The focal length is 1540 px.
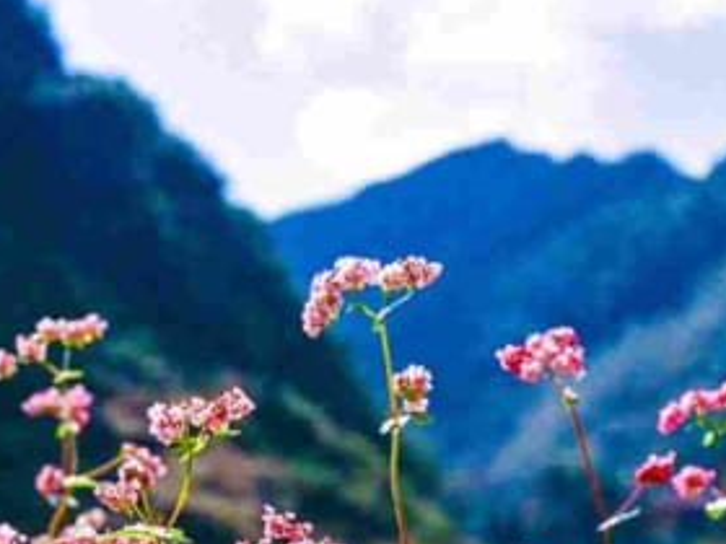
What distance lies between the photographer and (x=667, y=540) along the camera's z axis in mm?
74868

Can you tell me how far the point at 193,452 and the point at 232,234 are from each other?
6234cm

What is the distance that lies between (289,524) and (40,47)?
2549 inches

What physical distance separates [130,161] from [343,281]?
2410 inches

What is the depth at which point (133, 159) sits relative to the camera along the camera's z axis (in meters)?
64.5

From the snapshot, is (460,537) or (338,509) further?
(460,537)

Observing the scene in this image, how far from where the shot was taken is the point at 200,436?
3.67 meters

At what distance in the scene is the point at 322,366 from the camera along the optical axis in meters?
62.2

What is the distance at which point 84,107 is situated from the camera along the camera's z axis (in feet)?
211

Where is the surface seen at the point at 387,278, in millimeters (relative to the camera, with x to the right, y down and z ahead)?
(63, 17, 3831)

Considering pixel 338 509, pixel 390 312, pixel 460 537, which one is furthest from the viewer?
pixel 460 537

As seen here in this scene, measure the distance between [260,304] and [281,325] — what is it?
121 centimetres

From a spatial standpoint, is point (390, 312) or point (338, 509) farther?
point (338, 509)

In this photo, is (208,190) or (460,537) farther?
(208,190)

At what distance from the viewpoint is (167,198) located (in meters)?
64.3

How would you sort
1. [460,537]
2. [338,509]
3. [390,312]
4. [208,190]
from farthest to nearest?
[208,190] > [460,537] > [338,509] > [390,312]

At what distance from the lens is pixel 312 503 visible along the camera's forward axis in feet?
140

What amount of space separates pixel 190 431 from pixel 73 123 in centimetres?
6120

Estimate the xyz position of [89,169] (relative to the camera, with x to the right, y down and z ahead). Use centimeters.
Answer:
(-1069, -399, 6242)

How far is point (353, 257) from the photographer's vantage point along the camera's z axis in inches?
151

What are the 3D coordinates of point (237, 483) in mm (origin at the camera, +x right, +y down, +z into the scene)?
(-3243, 5505, 40392)

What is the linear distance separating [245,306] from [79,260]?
23.1 ft

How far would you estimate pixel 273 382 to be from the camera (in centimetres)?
5642
